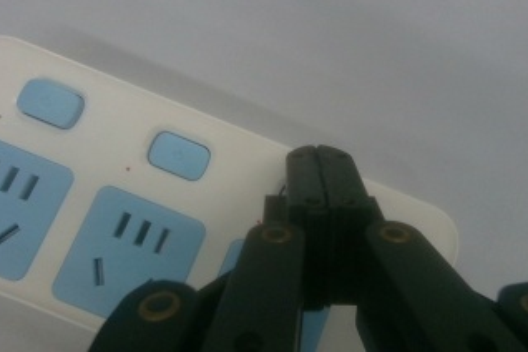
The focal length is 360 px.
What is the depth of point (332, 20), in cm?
15.5
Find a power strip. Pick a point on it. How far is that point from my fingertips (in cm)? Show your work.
Where the fingertips would meet: at (311, 173), depth ~ 11.2 cm
Power strip: at (102, 186), depth ~ 10.6 cm
Ahead = object depth - fingertip depth = 10.6 - 11.2 = -0.6 cm
Right of the fingertips ~ -6.2 cm
Down from the fingertips ~ 0.4 cm
Total distance = sqrt(ahead**2 + right**2 + down**2) = sqrt((-0.6)**2 + (-6.2)**2 + 0.4**2) = 6.2 cm
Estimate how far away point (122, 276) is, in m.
0.103
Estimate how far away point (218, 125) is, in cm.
11.3
